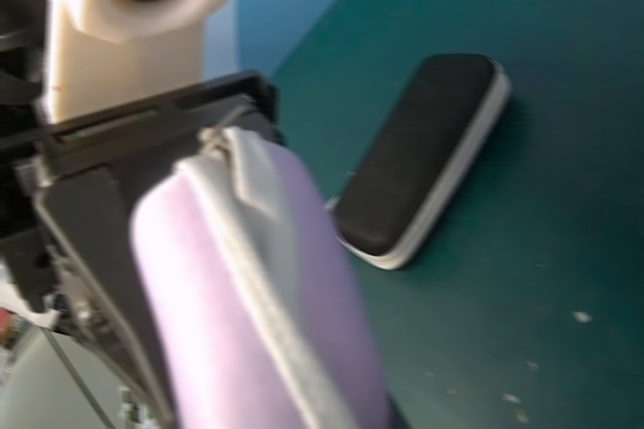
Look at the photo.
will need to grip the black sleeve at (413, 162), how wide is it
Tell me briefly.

For the black sleeve at (413, 162), the width is 78 millimeters.

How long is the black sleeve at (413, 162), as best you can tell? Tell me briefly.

The longest side of the black sleeve at (413, 162) is approximately 177 millimeters.

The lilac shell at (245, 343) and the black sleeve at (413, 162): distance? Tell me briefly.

distance from the lilac shell at (245, 343) to the black sleeve at (413, 162) is roughly 307 millimeters

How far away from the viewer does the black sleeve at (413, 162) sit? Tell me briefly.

The camera is separated from the black sleeve at (413, 162) by 350 millimeters.

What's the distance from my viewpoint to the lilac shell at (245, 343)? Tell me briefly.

Looking through the camera, the lilac shell at (245, 343) is about 65 millimeters away.

